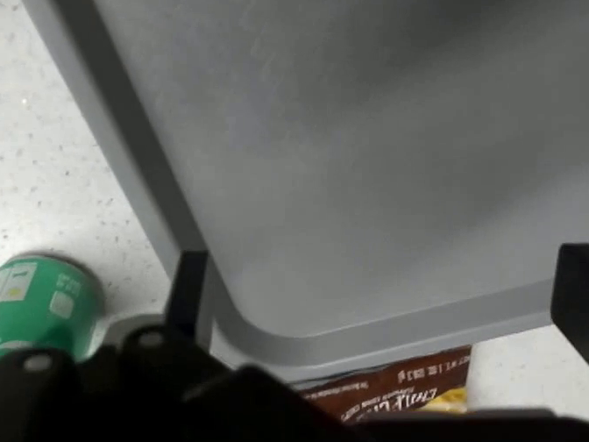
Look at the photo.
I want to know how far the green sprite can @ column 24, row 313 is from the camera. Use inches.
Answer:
11
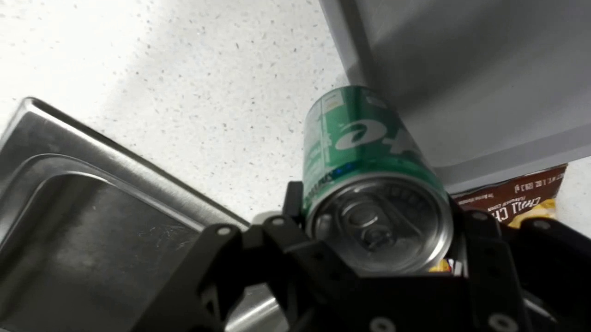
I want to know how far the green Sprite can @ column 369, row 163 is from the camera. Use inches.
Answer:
5
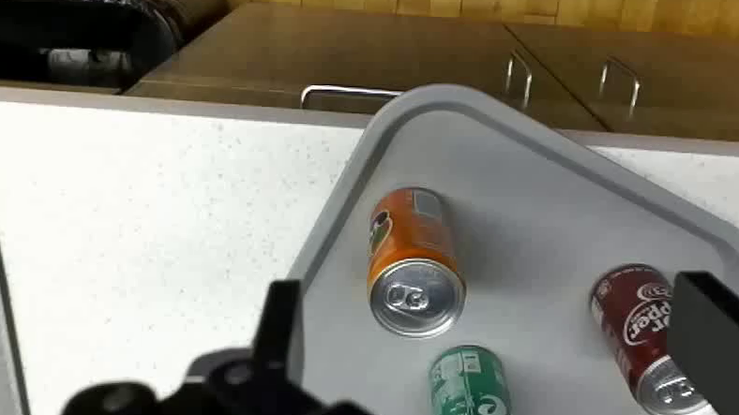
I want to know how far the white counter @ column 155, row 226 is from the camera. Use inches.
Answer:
19
